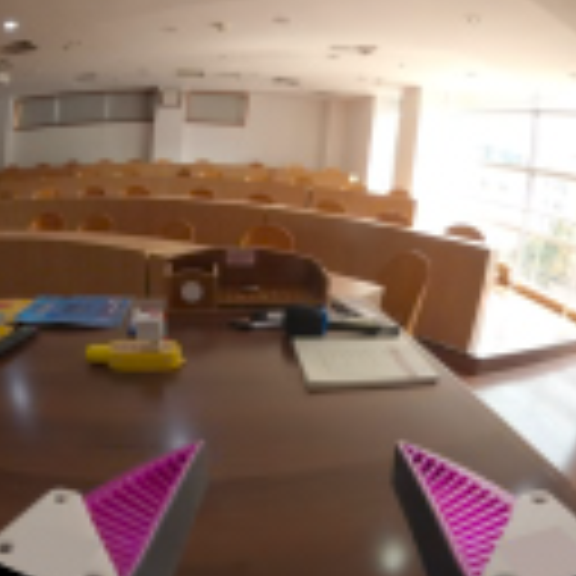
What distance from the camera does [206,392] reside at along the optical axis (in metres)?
0.629

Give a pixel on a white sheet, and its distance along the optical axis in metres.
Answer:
(365,360), 0.763 metres

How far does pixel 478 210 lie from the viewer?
5116 millimetres

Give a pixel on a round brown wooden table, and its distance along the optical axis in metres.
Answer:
(274, 437), 0.533 metres

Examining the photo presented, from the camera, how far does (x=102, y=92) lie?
6.118 m

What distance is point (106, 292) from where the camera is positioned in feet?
7.722

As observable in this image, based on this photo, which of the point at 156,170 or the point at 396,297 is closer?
the point at 396,297

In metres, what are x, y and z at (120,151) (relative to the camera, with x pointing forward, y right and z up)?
(6.564, -3.107, 2.515)

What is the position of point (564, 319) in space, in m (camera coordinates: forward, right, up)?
(3.644, 3.086, -0.337)

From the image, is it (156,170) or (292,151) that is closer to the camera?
(156,170)

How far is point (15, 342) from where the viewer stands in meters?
0.674

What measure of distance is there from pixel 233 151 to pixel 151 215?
409.9 centimetres

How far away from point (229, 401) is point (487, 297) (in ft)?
8.599

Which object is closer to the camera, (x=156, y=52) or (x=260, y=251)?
(x=260, y=251)

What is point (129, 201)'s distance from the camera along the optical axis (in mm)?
3404

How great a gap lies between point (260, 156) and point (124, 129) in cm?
264.0

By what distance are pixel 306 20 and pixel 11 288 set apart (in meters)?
3.082

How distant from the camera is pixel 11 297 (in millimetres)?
2477

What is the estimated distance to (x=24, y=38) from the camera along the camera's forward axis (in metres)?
2.312
